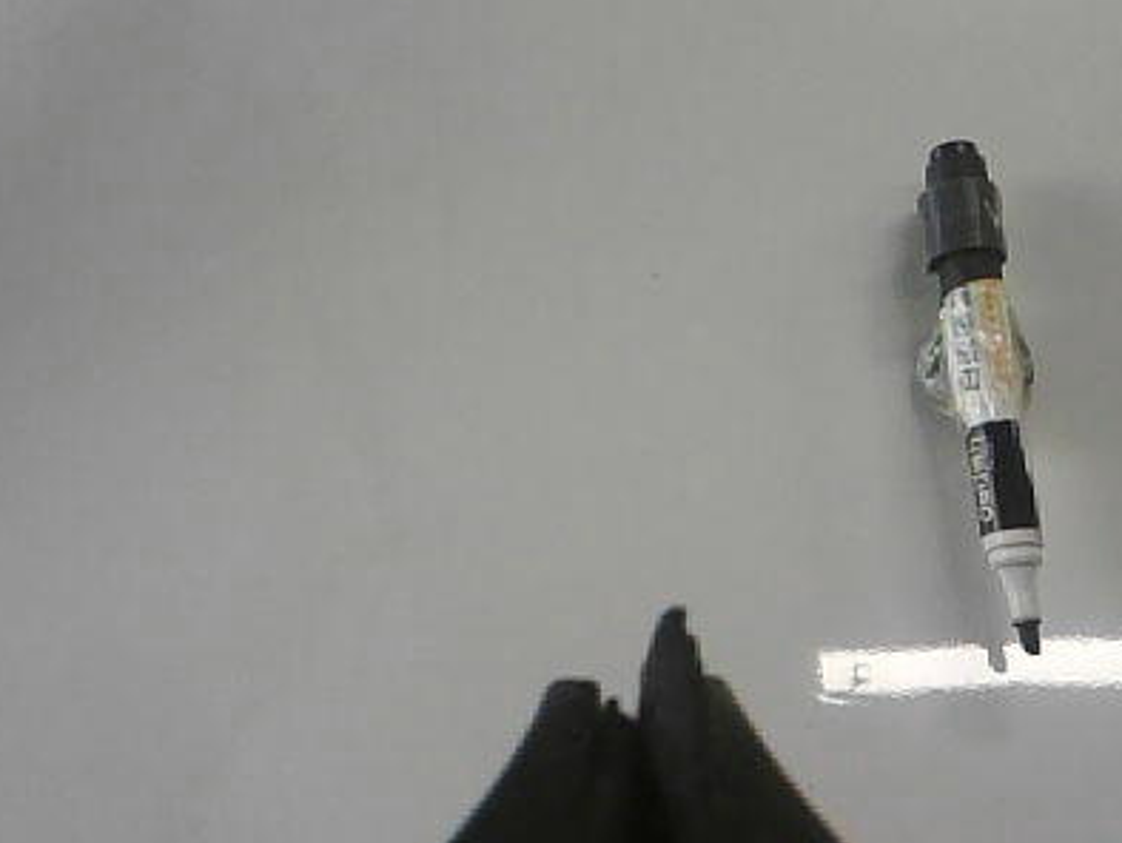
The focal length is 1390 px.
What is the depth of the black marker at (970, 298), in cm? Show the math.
Actual span ≈ 11.0 cm
Edges: (960, 140), (987, 555)
Apparent span = √((987 − 960)² + (555 − 140)²) = 416 px
Distance = focal length × actual span / apparent span = 1390 × 11.0 / 416 = 36.8 cm
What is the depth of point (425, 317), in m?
0.40
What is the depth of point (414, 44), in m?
0.42
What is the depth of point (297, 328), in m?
0.40
